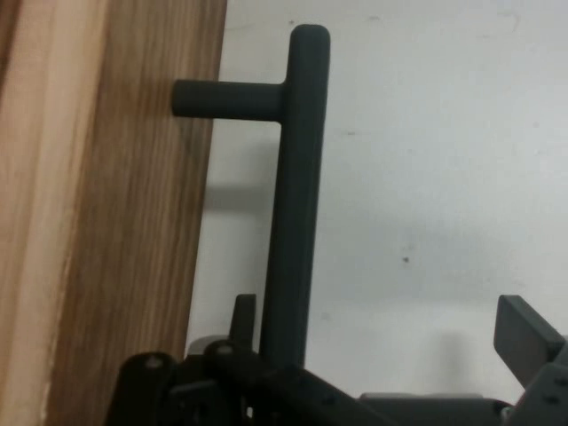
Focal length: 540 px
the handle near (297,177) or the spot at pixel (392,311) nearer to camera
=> The handle near (297,177).
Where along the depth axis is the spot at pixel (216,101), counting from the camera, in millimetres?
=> About 180 mm.
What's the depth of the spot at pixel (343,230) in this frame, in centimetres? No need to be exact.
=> About 25 cm.
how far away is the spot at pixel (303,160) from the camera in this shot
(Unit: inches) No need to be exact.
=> About 6 in.
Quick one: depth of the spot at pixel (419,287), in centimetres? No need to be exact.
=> About 24 cm.
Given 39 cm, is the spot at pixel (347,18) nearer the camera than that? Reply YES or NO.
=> YES.
